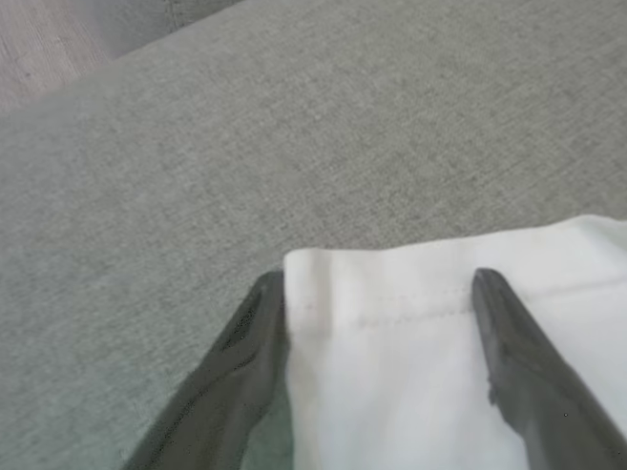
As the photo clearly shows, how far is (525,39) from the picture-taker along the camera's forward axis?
0.125 metres

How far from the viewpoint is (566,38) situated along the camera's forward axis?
0.400ft

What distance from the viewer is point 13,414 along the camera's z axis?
0.108 metres

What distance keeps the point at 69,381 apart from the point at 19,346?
1.7 cm

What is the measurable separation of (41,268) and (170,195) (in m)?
0.035

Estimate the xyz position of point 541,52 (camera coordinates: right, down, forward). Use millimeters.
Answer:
(62, -50, 121)

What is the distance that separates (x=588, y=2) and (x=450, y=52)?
0.045 metres

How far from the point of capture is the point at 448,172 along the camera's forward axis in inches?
4.34

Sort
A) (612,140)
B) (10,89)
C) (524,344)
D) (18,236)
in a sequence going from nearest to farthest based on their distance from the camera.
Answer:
(524,344), (612,140), (18,236), (10,89)

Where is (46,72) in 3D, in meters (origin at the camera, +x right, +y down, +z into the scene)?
(-0.330, -0.202, 0.628)

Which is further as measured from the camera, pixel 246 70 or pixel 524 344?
pixel 246 70

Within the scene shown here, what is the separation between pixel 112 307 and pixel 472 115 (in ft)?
0.326

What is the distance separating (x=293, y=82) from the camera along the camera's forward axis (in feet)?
0.434

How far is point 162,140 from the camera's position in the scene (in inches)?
5.20

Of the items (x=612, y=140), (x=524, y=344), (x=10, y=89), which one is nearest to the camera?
(x=524, y=344)

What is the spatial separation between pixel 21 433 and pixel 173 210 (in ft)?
0.191

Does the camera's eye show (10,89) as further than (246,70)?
Yes

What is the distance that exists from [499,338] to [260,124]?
8.3 centimetres

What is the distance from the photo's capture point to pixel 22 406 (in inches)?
4.28

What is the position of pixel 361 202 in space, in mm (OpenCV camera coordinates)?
(12, -8, 111)

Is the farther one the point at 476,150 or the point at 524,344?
the point at 476,150

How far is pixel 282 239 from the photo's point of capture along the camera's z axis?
0.365 feet

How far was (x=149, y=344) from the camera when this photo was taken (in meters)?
0.108
